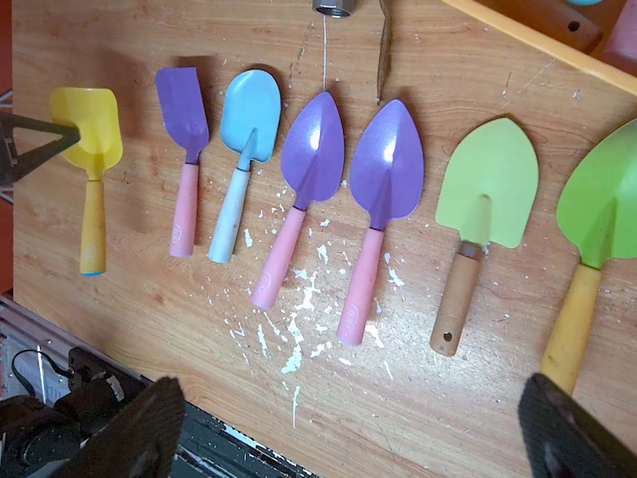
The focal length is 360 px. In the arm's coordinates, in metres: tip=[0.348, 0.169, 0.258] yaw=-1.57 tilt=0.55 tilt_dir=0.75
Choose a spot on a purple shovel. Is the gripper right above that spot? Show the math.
Purple shovel: pixel (386, 175)
Spot straight below the gripper: (459, 237)
Error right in the picture ≈ -0.069 m
Error up in the picture ≈ 0.049 m
Picture right, in the arm's axes = (cos(yaw), sin(yaw)) = (cos(-1.57), sin(-1.57)) = (0.001, -1.000)
Picture up, in the arm's axes = (-sin(yaw), cos(yaw)) = (1.000, 0.001)
Move = error right × picture right + error up × picture up = -0.069 × (0.001, -1.000) + 0.049 × (1.000, 0.001) = (0.049, 0.069) m
New position = tip + move = (0.348, 0.169) + (0.049, 0.069) = (0.397, 0.238) m
Distance to move = √(0.049² + 0.069²) = 0.085 m
Lined up (within 0.02 m)? 0.085 ≥ 0.02, so no
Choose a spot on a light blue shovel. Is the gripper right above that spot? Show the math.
Light blue shovel: pixel (252, 107)
Spot straight below the gripper: (459, 237)
Error right in the picture ≈ -0.217 m
Error up in the picture ≈ 0.116 m
Picture right, in the arm's axes = (cos(yaw), sin(yaw)) = (cos(-1.57), sin(-1.57)) = (0.001, -1.000)
Picture up, in the arm's axes = (-sin(yaw), cos(yaw)) = (1.000, 0.001)
Move = error right × picture right + error up × picture up = -0.217 × (0.001, -1.000) + 0.116 × (1.000, 0.001) = (0.116, 0.217) m
New position = tip + move = (0.348, 0.169) + (0.116, 0.217) = (0.464, 0.386) m
Distance to move = √(0.116² + 0.217²) = 0.246 m
Lined up (within 0.02 m)? 0.246 ≥ 0.02, so no
